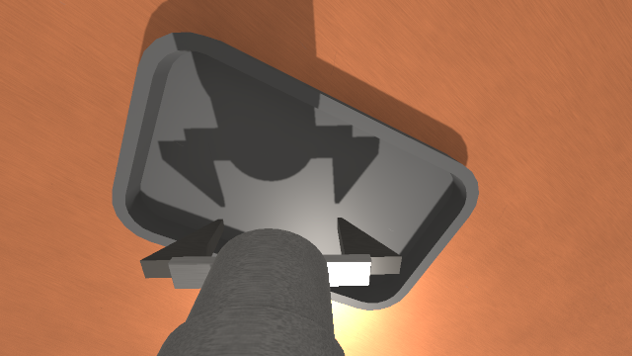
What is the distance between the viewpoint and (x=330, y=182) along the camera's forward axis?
18.5 cm

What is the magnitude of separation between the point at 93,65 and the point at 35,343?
26.0 cm

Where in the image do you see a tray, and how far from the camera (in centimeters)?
(278, 164), 17.8 centimeters

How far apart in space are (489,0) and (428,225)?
5.72 inches

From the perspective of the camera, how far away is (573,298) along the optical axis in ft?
0.80

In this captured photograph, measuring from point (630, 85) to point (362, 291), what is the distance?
0.23 m

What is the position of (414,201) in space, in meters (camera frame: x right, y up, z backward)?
(0.071, -0.017, -0.194)

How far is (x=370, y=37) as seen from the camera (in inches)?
6.02

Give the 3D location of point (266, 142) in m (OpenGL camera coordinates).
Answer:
(-0.032, 0.022, -0.172)

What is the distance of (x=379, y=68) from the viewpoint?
16.0 centimetres

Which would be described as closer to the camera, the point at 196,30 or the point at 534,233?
the point at 196,30

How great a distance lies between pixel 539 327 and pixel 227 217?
1.018ft

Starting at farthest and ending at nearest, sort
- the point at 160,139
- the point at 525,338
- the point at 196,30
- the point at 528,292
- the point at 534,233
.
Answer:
the point at 525,338
the point at 528,292
the point at 534,233
the point at 160,139
the point at 196,30

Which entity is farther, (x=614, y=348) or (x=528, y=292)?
(x=614, y=348)

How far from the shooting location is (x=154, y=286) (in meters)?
0.22

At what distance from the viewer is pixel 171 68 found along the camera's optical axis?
6.00 inches

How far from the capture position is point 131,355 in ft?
0.82

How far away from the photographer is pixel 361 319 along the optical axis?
0.803ft
